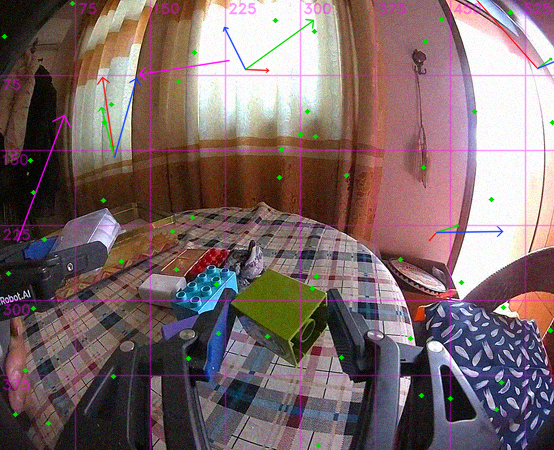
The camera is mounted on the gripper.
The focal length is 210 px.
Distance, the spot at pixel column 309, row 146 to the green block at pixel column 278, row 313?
about 691 millimeters
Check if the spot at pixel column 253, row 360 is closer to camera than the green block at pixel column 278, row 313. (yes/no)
no
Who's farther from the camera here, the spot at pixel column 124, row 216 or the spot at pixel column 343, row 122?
the spot at pixel column 343, row 122
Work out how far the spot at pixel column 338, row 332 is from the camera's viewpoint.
about 83 millimeters
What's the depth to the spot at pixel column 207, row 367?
about 61 millimeters
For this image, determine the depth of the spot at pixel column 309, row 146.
about 678 millimeters
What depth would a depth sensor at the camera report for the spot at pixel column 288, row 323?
about 86 millimeters
